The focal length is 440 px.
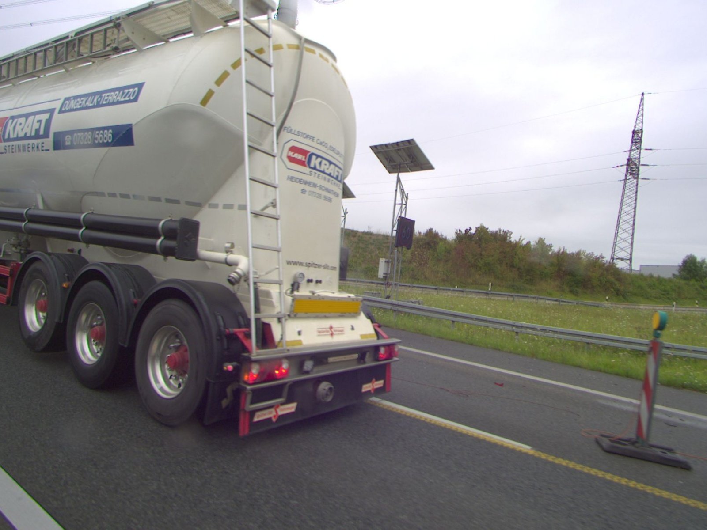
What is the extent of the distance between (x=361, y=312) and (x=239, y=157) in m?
1.75

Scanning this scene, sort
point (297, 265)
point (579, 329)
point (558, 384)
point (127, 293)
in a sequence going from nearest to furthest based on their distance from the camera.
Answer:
point (297, 265), point (127, 293), point (558, 384), point (579, 329)

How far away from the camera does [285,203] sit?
3410 millimetres

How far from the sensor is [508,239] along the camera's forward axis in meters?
50.7

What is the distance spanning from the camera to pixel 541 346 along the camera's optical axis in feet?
37.2

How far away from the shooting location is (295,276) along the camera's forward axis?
3.86 m

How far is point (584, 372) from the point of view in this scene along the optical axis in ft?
30.3

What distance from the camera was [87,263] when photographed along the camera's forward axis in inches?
197

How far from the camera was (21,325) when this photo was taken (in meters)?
7.16

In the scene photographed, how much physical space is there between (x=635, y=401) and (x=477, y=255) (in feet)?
136

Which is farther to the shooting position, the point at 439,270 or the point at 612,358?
the point at 439,270

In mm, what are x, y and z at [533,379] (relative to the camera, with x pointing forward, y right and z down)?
(7689, 3285, 2000)

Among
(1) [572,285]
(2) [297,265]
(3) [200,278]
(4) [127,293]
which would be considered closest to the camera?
(2) [297,265]

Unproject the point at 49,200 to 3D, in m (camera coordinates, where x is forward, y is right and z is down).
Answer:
(5.76, -3.80, -0.77)

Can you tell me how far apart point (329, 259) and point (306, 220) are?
1.37 ft

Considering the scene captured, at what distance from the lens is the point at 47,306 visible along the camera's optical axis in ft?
16.9

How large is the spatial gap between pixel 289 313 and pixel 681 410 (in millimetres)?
6831

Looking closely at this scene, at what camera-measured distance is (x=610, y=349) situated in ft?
38.5

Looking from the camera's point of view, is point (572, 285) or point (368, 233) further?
point (572, 285)

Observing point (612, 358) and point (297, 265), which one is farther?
point (612, 358)

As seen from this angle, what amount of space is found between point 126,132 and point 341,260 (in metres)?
2.37

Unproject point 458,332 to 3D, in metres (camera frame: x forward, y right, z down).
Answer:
(12.74, 3.12, 1.92)

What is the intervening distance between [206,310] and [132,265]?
2136 millimetres
